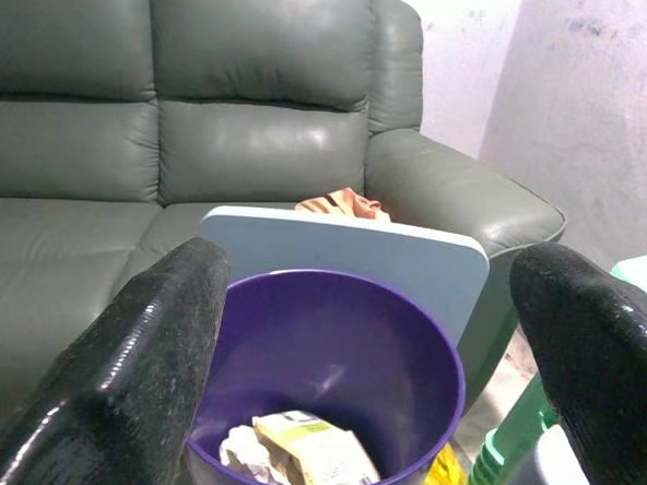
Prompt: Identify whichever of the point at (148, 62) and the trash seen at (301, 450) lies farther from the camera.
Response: The point at (148, 62).

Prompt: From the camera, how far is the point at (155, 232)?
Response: 89.6 cm.

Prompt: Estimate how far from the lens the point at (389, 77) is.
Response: 113.7 cm.

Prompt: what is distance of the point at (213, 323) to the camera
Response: 9.0 cm.

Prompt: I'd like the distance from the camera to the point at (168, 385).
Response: 6.8 cm.

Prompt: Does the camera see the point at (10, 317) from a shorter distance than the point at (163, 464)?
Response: No.

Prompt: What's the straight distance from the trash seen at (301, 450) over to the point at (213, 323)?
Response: 53.2 cm.

